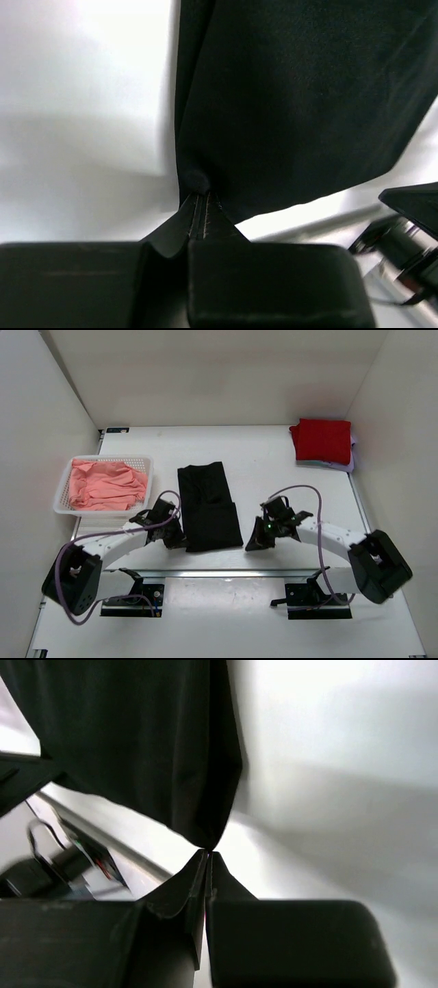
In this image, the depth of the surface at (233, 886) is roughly 9.4cm.
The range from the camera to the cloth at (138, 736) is 18.3cm.
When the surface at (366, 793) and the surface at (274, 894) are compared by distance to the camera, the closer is the surface at (366, 793).
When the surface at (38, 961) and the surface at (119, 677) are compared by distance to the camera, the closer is the surface at (38, 961).
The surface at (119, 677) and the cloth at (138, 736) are 3.6cm apart.
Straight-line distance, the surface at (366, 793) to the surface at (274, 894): 11.5cm.
